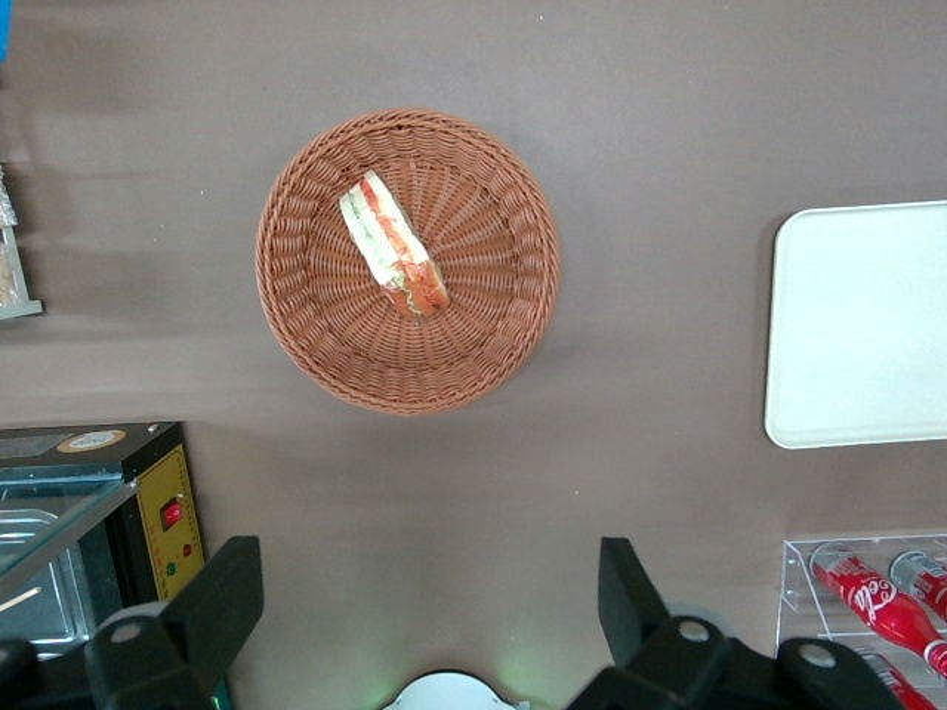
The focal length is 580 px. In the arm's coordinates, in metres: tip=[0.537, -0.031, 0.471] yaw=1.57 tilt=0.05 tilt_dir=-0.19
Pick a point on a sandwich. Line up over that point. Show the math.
Sandwich: pixel (394, 243)
Going straight down, the gripper lands at: (467, 321)
Offset right in the picture ≈ -0.060 m
Offset up in the picture ≈ 0.084 m
Picture right, in the arm's axes = (cos(yaw), sin(yaw)) = (cos(1.57), sin(1.57)) = (0.001, 1.000)
Picture up, in the arm's axes = (-sin(yaw), cos(yaw)) = (-1.000, 0.001)
Move = offset right × picture right + offset up × picture up = -0.060 × (0.001, 1.000) + 0.084 × (-1.000, 0.001) = (-0.084, -0.060) m
New position = tip + move = (0.537, -0.031) + (-0.084, -0.060) = (0.453, -0.091) m
Distance to move = √((-0.084)² + (-0.060)²) = 0.103 m
Lined up before the move (within 0.02 m)? 0.103 ≥ 0.02, so no
